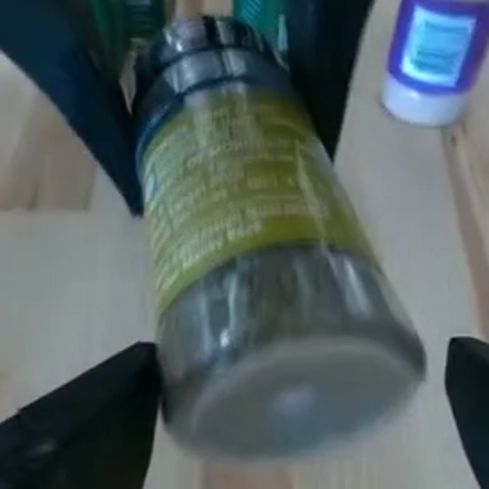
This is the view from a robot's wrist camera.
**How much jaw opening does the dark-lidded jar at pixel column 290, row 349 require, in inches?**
The span of the dark-lidded jar at pixel column 290, row 349 from edge to edge is 1.5 in.

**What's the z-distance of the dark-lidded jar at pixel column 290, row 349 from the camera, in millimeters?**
The distance between the lens and the dark-lidded jar at pixel column 290, row 349 is 82 mm.

